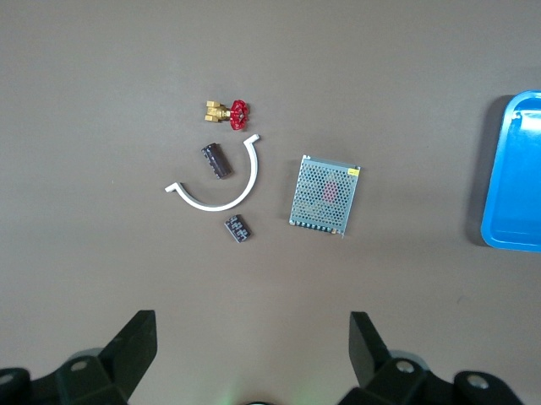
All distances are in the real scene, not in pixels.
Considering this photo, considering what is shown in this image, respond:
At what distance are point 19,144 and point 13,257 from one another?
0.788 feet

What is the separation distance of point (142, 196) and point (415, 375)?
618 mm

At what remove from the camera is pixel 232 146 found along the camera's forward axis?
1.982ft

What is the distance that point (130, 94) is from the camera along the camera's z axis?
603 mm

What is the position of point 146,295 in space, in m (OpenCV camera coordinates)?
(-0.262, 0.186, 0.675)

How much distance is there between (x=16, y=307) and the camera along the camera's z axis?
0.71 meters

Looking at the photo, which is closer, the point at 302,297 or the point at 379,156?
the point at 379,156

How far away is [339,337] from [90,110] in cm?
65.4

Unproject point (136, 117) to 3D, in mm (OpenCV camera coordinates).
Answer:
(-256, -166, 610)

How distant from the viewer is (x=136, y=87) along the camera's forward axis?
599 millimetres

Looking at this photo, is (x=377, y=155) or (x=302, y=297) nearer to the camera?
(x=377, y=155)

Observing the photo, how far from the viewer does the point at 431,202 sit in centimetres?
58.9

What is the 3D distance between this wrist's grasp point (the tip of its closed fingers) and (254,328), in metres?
0.54

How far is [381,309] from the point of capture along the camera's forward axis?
0.63 meters

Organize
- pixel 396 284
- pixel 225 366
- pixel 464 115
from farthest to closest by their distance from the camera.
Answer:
1. pixel 225 366
2. pixel 396 284
3. pixel 464 115

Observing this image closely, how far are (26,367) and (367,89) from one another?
3.052 ft

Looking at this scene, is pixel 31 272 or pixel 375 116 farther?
pixel 31 272

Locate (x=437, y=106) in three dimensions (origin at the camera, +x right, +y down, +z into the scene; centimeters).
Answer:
(28.2, -17.1, 55.9)

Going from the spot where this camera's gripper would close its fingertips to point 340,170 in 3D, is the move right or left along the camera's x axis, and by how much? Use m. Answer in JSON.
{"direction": "right", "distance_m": 0.124}

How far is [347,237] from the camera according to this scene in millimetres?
615

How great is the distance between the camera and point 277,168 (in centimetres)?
60.3

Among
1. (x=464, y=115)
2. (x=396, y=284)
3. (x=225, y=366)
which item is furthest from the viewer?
(x=225, y=366)

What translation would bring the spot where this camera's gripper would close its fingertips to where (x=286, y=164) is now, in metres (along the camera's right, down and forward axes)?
(0.034, -0.139, 0.436)

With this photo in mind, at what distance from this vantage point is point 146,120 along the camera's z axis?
0.61m

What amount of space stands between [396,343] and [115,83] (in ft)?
2.41

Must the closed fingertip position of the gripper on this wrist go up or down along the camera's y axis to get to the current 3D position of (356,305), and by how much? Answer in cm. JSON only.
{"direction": "down", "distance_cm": 13.3}

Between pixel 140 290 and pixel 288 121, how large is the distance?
45.3 cm
